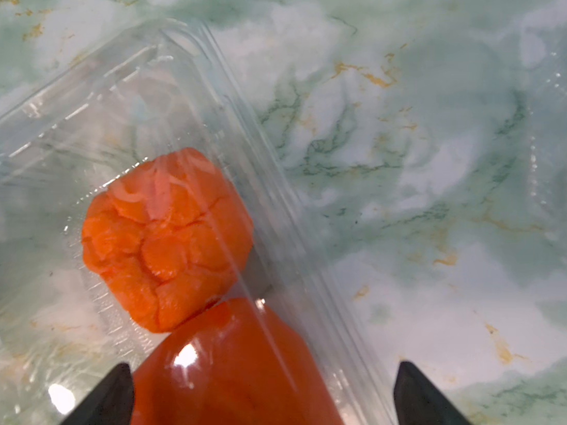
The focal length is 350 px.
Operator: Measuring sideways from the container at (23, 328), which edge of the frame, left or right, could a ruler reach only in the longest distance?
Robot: right
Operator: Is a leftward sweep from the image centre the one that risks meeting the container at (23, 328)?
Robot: yes
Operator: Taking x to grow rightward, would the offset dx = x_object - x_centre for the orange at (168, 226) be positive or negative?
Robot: negative
